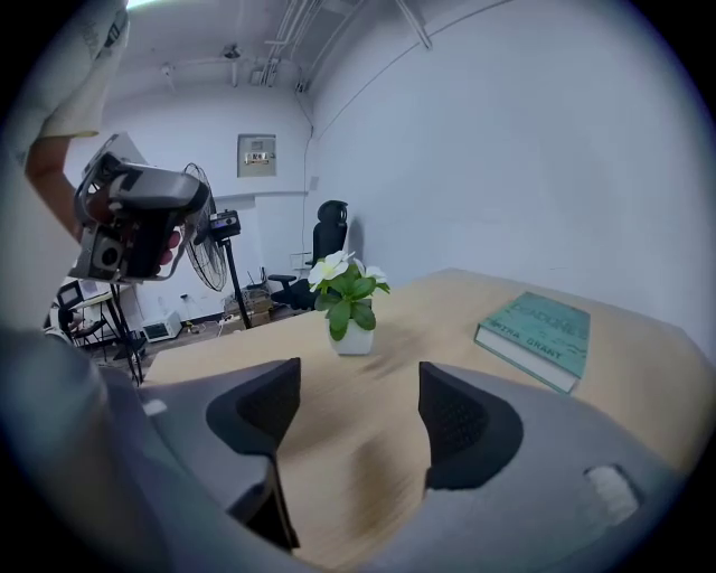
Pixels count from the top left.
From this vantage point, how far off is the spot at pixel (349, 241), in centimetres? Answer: Roughly 144.6 centimetres.
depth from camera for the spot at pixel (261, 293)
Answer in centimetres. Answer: Roughly 168.0 centimetres.
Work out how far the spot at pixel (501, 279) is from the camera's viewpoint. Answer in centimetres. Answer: Roughly 53.2 centimetres.
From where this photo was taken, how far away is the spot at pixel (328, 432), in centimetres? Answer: Roughly 12.8 centimetres.
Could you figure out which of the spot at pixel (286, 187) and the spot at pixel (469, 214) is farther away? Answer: The spot at pixel (286, 187).
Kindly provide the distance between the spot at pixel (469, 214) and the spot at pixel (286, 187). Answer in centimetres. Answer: Roughly 189.2 centimetres.
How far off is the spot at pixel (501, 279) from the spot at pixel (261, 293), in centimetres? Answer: Roughly 197.3 centimetres.
